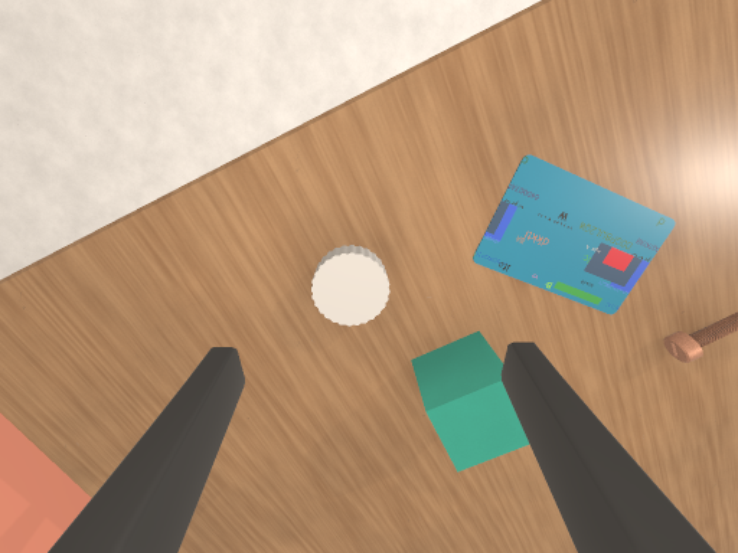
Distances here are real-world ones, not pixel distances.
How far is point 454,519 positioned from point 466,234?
0.195 m

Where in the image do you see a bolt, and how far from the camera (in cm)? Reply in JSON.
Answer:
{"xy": [699, 337], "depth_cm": 17.4}

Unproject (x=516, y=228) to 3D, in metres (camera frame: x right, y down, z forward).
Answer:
(0.071, -0.023, 0.159)

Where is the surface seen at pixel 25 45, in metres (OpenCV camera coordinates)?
(-0.739, -0.497, 0.716)

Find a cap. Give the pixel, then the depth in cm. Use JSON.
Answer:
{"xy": [350, 285], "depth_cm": 15.0}

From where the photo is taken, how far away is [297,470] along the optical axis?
0.204 metres

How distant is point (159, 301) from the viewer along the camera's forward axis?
6.47 inches

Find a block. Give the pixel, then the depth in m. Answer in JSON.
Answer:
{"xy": [469, 401], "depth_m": 0.143}

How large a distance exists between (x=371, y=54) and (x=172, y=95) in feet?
1.515

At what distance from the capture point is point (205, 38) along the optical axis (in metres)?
0.726

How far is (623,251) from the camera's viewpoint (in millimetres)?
165

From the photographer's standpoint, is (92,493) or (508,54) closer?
(508,54)

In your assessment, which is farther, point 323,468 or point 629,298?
point 323,468

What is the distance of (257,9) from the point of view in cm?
71.3

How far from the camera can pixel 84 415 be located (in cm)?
18.4

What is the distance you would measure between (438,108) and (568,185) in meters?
0.070

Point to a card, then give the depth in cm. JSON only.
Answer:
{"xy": [571, 236], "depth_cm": 16.2}

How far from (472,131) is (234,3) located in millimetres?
834

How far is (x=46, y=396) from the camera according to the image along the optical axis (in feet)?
0.589

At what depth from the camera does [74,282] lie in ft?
0.523

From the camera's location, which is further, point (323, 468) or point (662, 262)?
point (323, 468)
